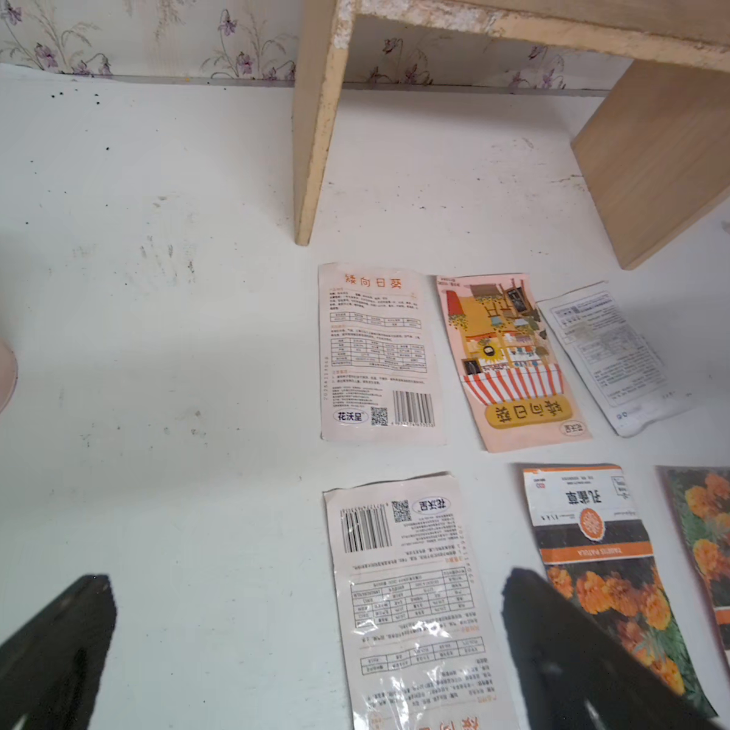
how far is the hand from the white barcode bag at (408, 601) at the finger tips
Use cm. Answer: 25.2
